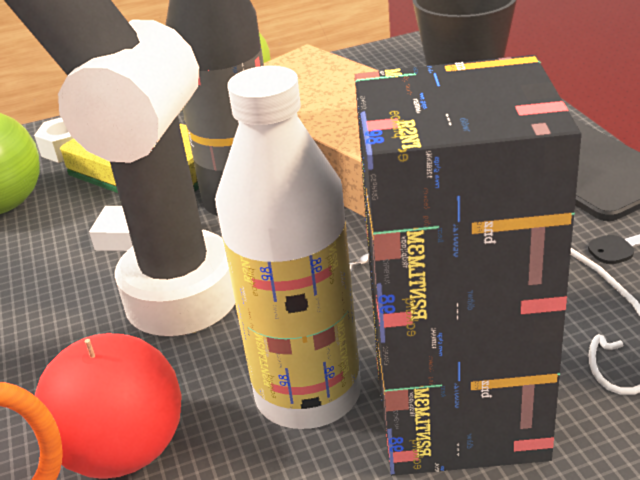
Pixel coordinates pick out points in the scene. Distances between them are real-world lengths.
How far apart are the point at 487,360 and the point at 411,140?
115mm

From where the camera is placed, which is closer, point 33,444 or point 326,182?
point 326,182

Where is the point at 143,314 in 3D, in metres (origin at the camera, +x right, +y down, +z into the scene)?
(-0.105, 0.044, 0.516)

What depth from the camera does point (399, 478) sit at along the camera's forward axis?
1.393 feet

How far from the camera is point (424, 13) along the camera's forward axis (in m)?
0.709

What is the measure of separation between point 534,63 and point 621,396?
19.1 centimetres

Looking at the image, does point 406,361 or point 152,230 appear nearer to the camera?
point 406,361

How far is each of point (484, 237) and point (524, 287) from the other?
1.27 inches

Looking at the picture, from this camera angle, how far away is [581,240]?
0.564 m

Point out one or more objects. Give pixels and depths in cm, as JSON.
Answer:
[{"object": "key", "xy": [613, 248], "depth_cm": 55.0}, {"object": "bottle", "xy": [288, 256], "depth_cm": 39.1}]

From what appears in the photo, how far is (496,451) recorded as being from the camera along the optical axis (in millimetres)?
418

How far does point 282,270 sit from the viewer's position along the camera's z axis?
0.395 meters

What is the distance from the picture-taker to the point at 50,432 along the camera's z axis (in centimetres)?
38.5

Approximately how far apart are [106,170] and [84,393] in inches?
11.31

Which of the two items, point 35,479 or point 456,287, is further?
point 35,479

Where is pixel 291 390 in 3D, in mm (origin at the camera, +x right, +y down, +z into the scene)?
(-14, 76, 440)

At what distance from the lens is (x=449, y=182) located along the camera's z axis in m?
0.328

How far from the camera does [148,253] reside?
1.658 feet
